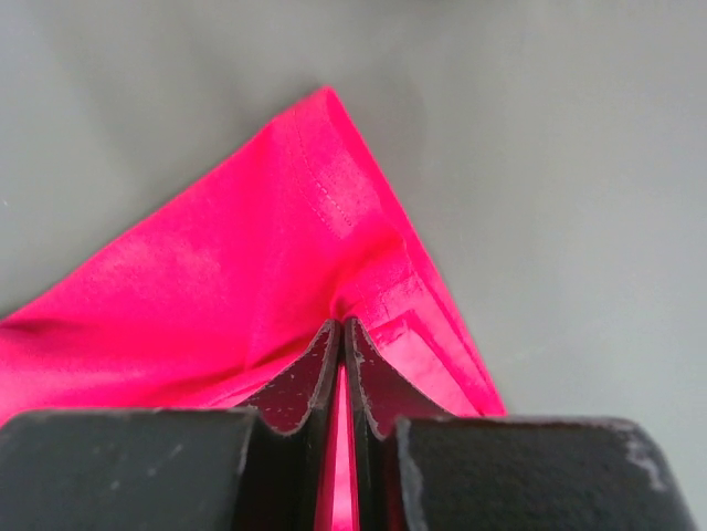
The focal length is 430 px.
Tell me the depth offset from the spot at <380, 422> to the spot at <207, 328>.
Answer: Depth-wise, the spot at <207, 328> exceeds the spot at <380, 422> by 12.5 centimetres.
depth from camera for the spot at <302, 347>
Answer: The spot at <302, 347> lies at roughly 19.5 centimetres from the camera.
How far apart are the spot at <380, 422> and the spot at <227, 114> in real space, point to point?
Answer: The 3D distance between the spot at <380, 422> and the spot at <227, 114> comes to 15.2 centimetres.
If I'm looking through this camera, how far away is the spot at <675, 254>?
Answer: The camera sees the spot at <675, 254> at a depth of 20.3 centimetres.
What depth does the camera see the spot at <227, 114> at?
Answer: The spot at <227, 114> is at a depth of 17.8 centimetres.
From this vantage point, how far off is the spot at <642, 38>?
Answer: Looking through the camera, the spot at <642, 38> is about 18.1 centimetres away.
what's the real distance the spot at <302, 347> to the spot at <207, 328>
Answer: The 3D distance between the spot at <302, 347> and the spot at <207, 328> comes to 4.3 centimetres.
